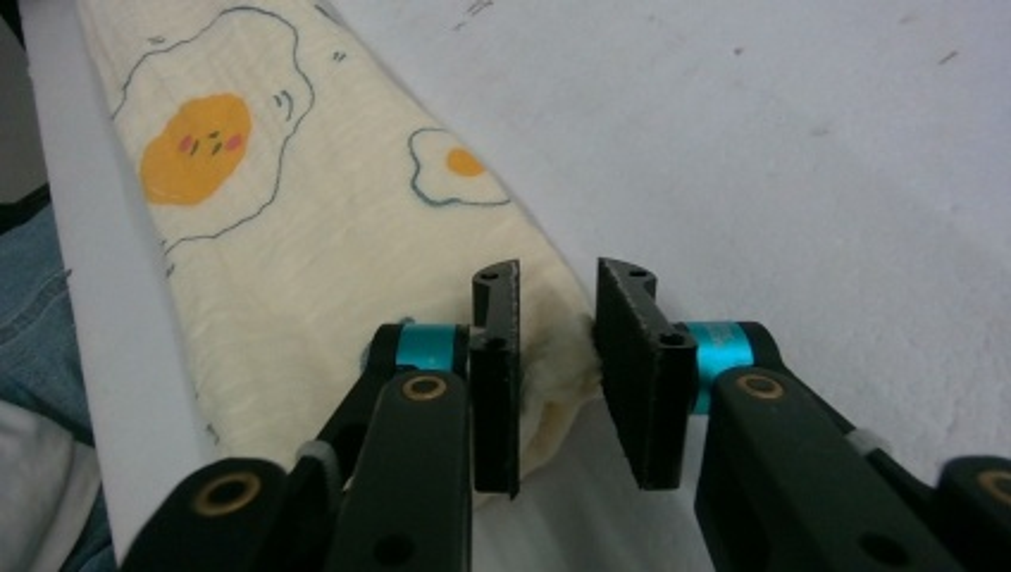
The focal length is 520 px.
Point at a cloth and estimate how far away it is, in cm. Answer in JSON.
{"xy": [332, 213], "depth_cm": 13.5}
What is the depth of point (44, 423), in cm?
26.9
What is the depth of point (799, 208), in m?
0.110
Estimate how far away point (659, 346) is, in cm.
7.0
